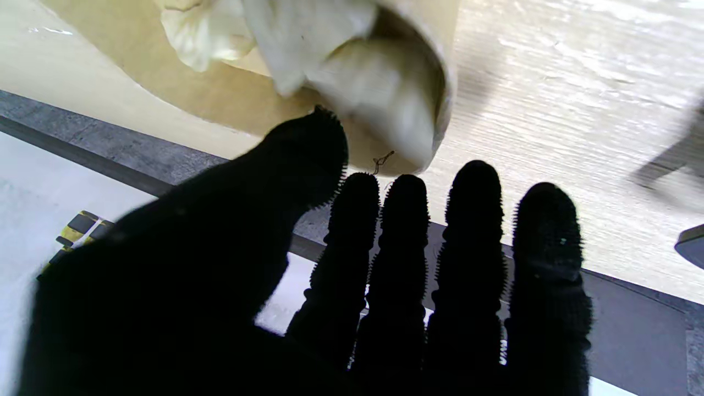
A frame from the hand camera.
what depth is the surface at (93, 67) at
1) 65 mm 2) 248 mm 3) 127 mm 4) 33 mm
2) 248 mm
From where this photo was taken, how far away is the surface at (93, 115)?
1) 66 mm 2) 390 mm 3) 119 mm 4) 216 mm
2) 390 mm
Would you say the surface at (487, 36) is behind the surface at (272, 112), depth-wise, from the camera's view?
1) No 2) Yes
1) No
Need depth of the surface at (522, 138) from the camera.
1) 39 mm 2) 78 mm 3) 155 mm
3) 155 mm
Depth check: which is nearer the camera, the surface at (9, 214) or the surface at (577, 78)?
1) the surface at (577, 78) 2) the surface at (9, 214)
1) the surface at (577, 78)
